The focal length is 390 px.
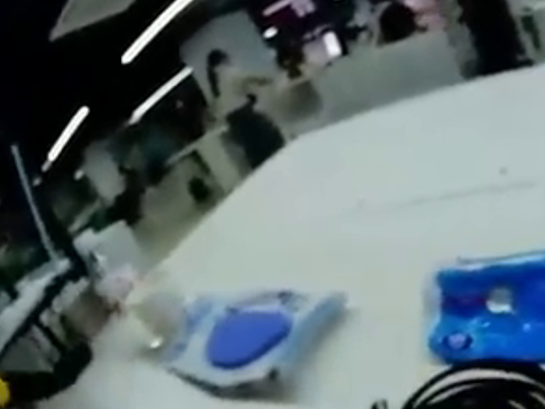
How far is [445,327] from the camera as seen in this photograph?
24.3 cm

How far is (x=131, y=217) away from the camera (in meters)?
5.30

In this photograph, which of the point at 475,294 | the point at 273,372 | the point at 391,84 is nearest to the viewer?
the point at 475,294

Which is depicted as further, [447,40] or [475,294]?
[447,40]

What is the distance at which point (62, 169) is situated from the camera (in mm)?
4971

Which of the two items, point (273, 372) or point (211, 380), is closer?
point (273, 372)

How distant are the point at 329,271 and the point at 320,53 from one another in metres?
3.60

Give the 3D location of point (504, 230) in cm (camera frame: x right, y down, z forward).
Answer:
(20.9, 1.7, 31.5)

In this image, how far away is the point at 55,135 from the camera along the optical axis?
484.3 cm

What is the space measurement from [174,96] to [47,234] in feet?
14.90

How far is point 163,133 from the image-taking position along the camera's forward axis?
5069 millimetres

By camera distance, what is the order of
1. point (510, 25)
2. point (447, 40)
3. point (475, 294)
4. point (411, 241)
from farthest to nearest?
point (510, 25) → point (447, 40) → point (411, 241) → point (475, 294)

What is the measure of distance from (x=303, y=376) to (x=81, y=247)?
1.108 ft

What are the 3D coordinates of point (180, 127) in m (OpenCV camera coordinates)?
(-1.213, -1.016, 5.005)

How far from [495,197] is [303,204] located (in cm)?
33.9

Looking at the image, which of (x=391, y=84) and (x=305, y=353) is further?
(x=391, y=84)

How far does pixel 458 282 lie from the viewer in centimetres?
24.7

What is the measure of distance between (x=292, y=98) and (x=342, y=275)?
2691mm

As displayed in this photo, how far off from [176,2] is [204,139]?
168.6 cm

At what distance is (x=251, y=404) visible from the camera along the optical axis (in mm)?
300

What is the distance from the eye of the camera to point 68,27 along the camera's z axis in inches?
117.88

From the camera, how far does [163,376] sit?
42.3cm

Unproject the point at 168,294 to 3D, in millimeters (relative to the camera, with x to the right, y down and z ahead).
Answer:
(-125, 100, 449)
